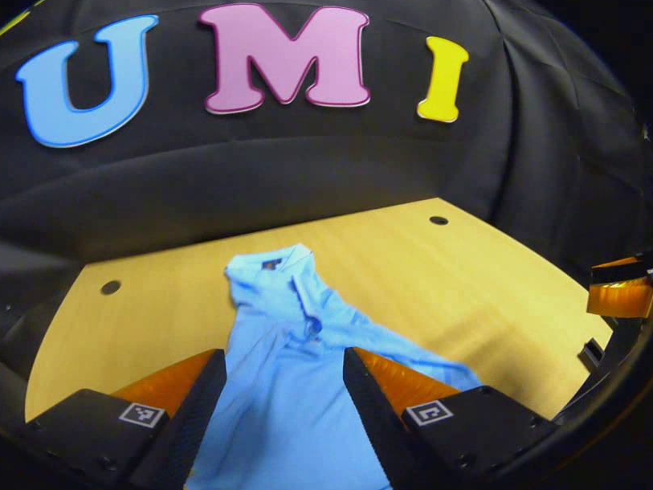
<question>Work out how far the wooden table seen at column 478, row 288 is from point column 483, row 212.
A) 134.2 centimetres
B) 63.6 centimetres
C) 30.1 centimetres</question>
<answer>B</answer>
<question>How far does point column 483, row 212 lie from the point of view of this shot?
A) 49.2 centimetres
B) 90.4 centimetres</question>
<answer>B</answer>
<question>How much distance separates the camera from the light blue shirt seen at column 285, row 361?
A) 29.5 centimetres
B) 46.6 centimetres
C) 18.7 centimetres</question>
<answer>A</answer>
